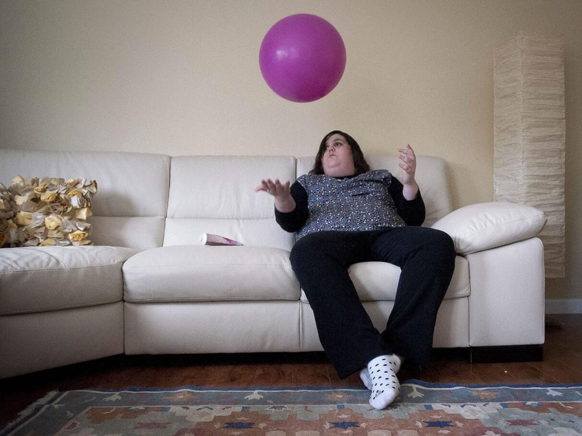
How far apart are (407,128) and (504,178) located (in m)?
0.59

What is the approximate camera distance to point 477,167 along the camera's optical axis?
8.48 feet

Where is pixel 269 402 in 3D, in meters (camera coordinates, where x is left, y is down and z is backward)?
(0.06, 0.51, -1.25)

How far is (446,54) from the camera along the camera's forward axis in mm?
2569

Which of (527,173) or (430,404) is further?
(527,173)

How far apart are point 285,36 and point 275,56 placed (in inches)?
3.3

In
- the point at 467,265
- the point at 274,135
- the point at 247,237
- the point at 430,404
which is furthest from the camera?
the point at 274,135

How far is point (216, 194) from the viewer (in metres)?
2.22

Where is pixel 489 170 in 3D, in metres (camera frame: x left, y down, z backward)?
(-1.14, -0.28, -2.59)

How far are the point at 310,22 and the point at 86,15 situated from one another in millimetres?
1451

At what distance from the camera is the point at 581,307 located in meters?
2.61

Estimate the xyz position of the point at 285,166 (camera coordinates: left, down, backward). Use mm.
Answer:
(28, -262, -2283)

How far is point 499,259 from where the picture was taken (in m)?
1.62

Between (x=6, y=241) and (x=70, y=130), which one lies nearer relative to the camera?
(x=6, y=241)

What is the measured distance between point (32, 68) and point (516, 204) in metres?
2.51

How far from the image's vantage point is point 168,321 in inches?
62.3

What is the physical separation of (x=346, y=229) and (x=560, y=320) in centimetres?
147

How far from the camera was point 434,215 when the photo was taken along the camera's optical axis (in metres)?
2.23

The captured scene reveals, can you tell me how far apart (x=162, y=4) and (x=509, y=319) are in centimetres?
233

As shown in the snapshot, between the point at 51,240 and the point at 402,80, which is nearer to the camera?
the point at 51,240

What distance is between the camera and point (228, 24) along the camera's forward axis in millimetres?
2507

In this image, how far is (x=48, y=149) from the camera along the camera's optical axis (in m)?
2.46

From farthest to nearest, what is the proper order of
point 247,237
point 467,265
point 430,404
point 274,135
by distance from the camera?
point 274,135 → point 247,237 → point 467,265 → point 430,404
